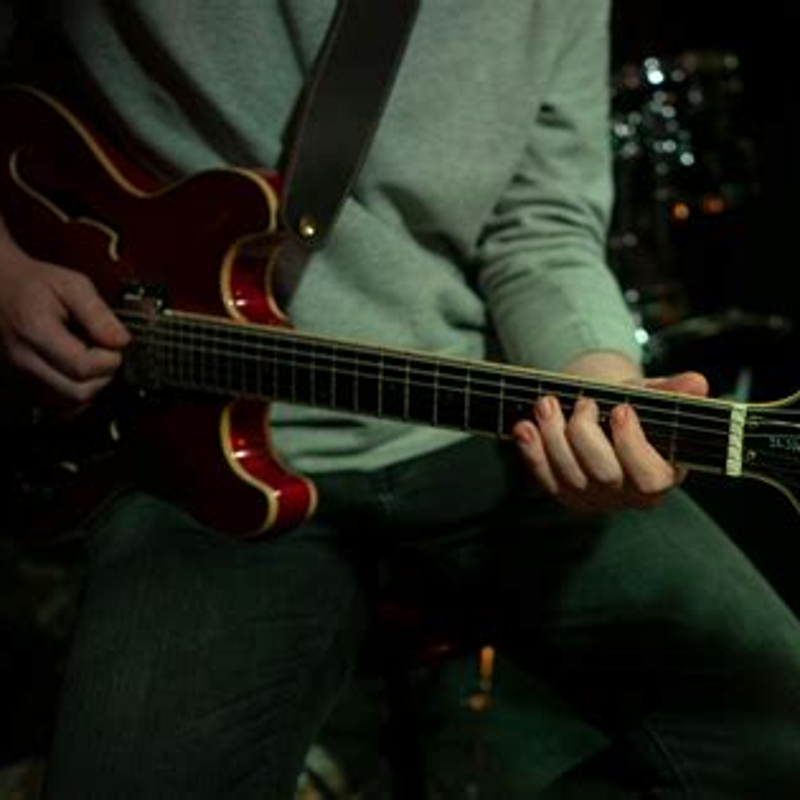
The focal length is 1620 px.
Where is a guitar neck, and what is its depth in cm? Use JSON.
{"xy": [405, 382], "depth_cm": 108.3}
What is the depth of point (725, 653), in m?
1.119
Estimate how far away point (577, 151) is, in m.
1.300
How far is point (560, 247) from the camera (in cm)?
127.4
